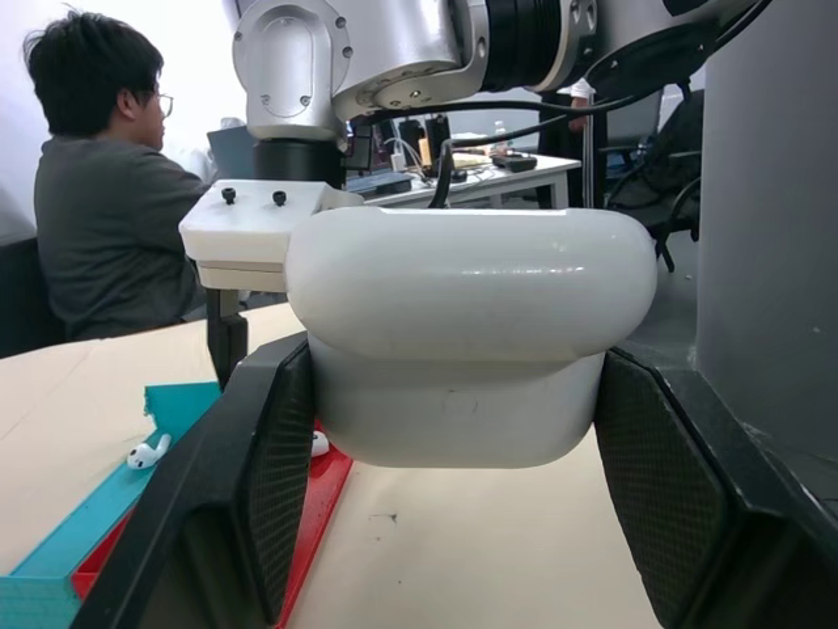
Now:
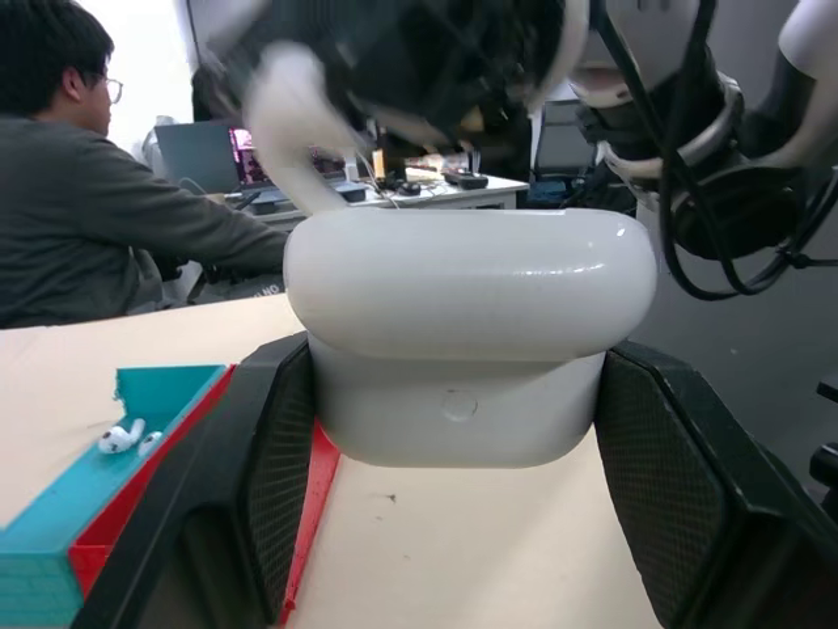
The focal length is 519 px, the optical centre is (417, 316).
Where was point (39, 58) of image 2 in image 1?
[93, 80]
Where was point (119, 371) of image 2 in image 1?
[147, 388]
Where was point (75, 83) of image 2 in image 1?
[129, 103]
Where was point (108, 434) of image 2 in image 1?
[134, 451]
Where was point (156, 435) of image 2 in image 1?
hidden
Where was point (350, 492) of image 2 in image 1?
[352, 511]
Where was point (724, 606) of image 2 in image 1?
on the gripper
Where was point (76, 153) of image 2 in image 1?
[129, 168]
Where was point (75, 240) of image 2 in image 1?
[133, 250]
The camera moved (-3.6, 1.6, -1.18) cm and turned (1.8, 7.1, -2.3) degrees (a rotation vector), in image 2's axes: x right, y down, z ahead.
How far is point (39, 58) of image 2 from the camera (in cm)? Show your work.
In image 1: (93, 80)
Lens distortion: small
Without the rotation = (93, 80) rotated by (-1.8, -7.1, 2.3) degrees = (12, 64)
Disparity in x = 12 − 39 = -27 px
Pixels from centre = 12 − 417 = -405 px
Depth = (focal length × move right − pixels from centre × move ahead) / disparity = (519 × (-3.6) − (-405) × (-1.18)) / (-27) = (-1868.4 − 477.9) / (-27) = -2346.3 / (-27) = 86.9 cm
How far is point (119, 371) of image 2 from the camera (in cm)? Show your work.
In image 1: (147, 388)
Lens distortion: small
Without the rotation = (147, 388) rotated by (-1.8, -7.1, 2.3) degrees = (54, 398)
Disparity in x = 54 − 119 = -65 px
Pixels from centre = 54 − 417 = -363 px
Depth = (focal length × move right − pixels from centre × move ahead) / disparity = (519 × (-3.6) − (-363) × (-1.18)) / (-65) = (-1868.4 − 428.34) / (-65) = -2296.74 / (-65) = 35.3 cm
